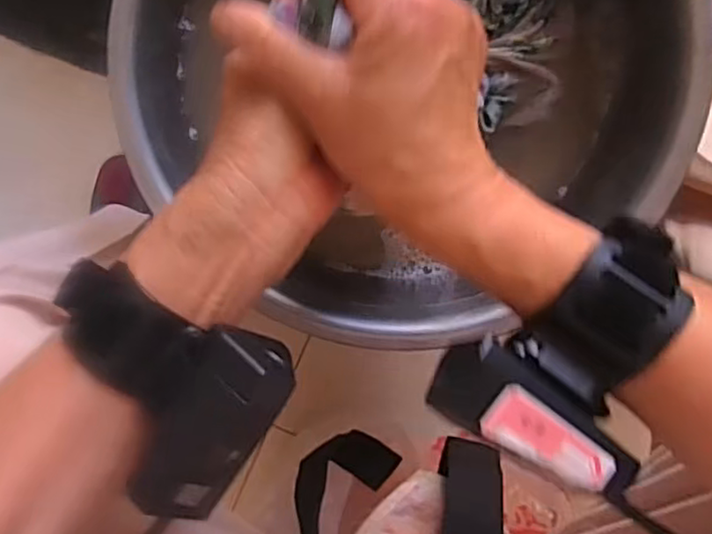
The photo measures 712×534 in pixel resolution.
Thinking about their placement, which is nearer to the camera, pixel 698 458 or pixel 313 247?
pixel 698 458

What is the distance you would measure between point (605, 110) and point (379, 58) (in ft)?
0.985

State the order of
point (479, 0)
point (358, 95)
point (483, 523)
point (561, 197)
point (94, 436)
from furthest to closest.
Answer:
point (561, 197)
point (479, 0)
point (483, 523)
point (94, 436)
point (358, 95)

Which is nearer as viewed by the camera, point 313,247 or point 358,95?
point 358,95

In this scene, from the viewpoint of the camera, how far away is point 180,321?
9.67 inches

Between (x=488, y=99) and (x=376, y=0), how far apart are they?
0.255m

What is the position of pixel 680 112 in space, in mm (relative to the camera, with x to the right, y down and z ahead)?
(192, -96, 399)

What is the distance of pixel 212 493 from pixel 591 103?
37.8 cm

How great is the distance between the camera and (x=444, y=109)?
9.15 inches

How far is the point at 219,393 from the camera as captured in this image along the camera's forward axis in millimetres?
232

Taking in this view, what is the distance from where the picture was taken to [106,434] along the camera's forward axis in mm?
251

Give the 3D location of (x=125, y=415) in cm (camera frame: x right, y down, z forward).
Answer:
(-9.0, 5.5, 25.4)

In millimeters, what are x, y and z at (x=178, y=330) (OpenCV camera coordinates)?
(-68, 22, 245)

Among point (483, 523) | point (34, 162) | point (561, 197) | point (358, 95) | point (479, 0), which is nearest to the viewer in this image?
point (358, 95)

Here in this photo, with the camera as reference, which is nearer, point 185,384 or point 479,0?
point 185,384

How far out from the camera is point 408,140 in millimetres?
230

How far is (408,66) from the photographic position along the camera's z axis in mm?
221

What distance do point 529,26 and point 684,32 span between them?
0.096 metres

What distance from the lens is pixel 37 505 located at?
0.795 feet

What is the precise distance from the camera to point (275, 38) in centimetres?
22.8

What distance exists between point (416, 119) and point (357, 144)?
0.023m

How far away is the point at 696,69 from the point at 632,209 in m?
0.090

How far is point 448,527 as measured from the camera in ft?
1.217
